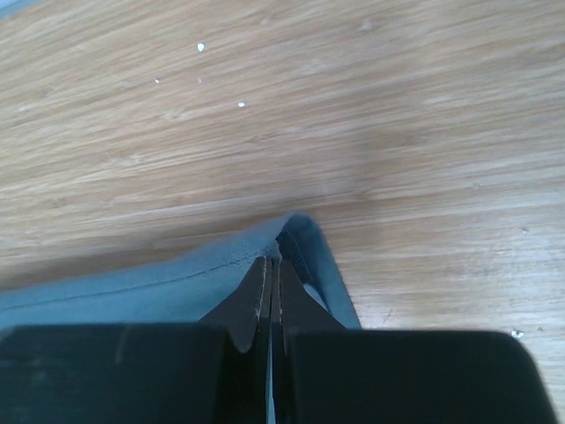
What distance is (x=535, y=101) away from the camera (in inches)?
6.15

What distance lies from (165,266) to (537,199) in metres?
0.19

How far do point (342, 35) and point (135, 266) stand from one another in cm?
17.2

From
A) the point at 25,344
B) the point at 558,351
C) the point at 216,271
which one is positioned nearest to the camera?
the point at 25,344

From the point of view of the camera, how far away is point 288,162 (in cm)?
19.5

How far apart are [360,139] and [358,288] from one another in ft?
0.23

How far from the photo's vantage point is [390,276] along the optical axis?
186mm

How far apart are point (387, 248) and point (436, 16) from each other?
0.10 meters

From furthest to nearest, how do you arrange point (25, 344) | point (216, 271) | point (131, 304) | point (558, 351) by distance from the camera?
point (131, 304)
point (216, 271)
point (558, 351)
point (25, 344)

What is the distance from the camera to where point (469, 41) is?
16.1 cm

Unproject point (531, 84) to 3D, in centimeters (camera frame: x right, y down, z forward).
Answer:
(9.8, -5.0, 15.6)

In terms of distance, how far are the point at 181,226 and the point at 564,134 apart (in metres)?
0.18

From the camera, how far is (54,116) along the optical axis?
0.24m

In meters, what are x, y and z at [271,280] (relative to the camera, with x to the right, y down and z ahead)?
(-0.003, 0.020, 0.115)

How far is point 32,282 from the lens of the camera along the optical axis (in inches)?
10.72

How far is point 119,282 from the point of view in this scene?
0.784 ft

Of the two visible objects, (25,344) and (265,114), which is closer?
(25,344)

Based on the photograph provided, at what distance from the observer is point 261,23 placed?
19.0 centimetres

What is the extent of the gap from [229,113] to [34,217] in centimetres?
16.1

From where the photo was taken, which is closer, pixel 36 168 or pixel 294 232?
pixel 294 232

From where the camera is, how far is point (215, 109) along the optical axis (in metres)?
0.20

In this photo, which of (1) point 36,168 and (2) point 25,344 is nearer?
(2) point 25,344

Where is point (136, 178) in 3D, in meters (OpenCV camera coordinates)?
(-0.084, -0.020, 0.228)
